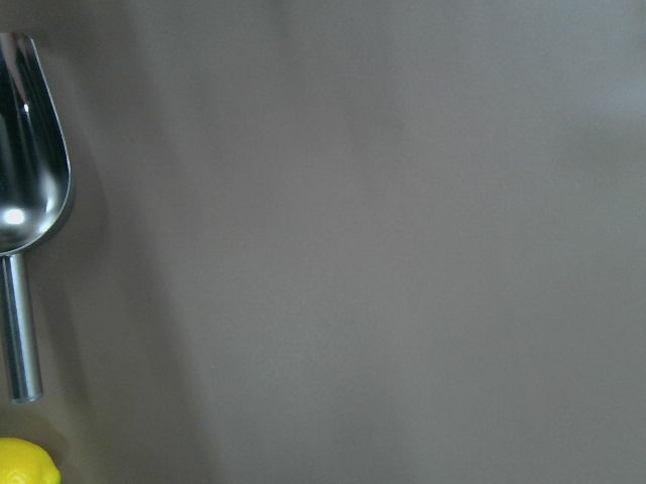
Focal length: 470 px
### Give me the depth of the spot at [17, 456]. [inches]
12.8

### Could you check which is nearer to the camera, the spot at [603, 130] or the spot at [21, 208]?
spot at [21, 208]

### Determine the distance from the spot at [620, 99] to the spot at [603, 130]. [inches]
1.1

